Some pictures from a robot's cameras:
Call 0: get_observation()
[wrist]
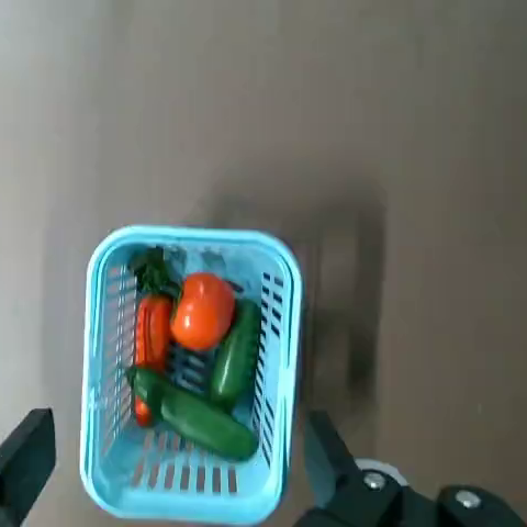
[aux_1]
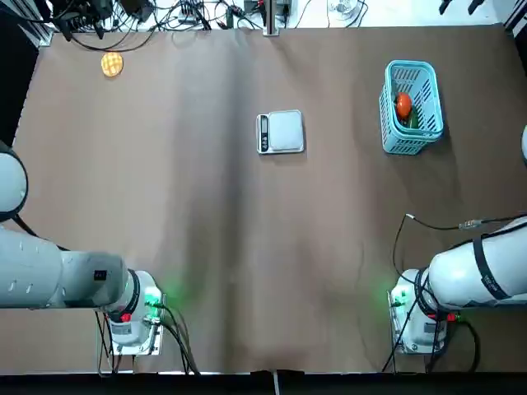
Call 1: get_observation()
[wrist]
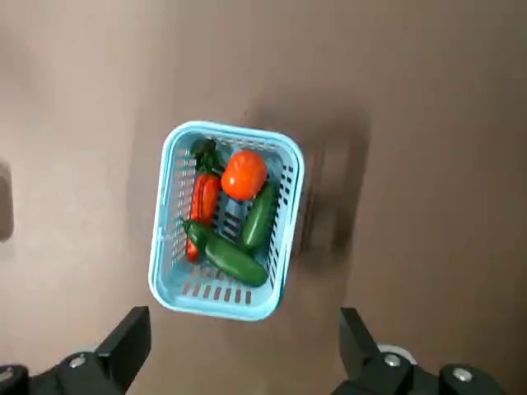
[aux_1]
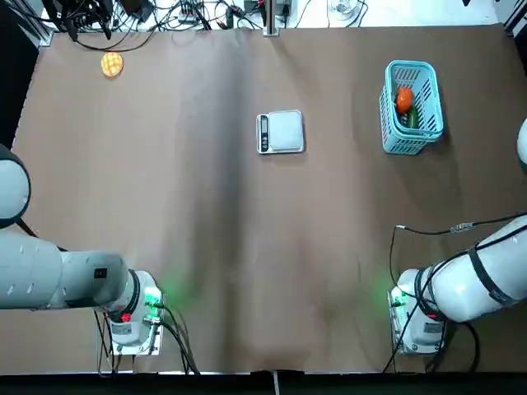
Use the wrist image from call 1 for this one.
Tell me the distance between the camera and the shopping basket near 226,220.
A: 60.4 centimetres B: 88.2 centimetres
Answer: A
